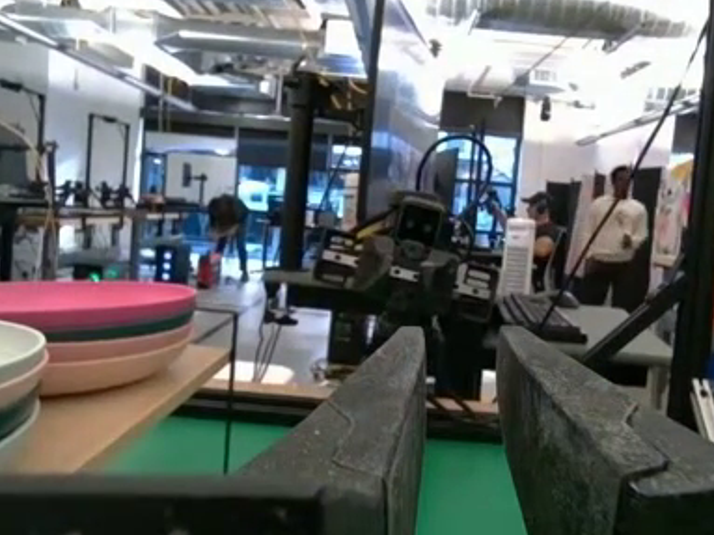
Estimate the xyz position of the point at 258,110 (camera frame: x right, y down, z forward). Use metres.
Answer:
(-0.867, -1.397, 5.446)

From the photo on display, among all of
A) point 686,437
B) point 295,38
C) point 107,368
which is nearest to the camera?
point 686,437

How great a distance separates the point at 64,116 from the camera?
5.186m

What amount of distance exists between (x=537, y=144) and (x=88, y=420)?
18.144 ft

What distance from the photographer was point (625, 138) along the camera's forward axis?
17.744ft

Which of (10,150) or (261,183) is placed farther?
(261,183)

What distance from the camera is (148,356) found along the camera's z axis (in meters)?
0.407

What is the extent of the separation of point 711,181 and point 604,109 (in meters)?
5.124

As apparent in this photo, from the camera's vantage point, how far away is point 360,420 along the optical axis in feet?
0.233

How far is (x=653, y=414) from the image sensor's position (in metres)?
0.067

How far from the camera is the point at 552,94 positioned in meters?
5.265

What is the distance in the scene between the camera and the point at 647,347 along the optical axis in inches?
39.78

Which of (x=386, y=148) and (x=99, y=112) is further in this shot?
(x=99, y=112)

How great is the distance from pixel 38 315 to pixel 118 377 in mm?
64

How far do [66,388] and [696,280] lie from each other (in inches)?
27.84

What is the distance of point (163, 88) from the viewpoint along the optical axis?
5355 millimetres

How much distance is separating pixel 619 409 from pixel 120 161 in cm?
579.0

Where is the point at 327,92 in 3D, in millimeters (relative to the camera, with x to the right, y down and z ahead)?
(-59, -363, 1252)

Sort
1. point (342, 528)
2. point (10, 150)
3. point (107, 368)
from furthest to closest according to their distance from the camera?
point (10, 150), point (107, 368), point (342, 528)

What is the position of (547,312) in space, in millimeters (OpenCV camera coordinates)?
(395, 92, 1223)

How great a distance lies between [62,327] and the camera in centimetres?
36.8

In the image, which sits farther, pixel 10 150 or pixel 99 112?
pixel 99 112

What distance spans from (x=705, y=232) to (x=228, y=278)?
5.024 metres
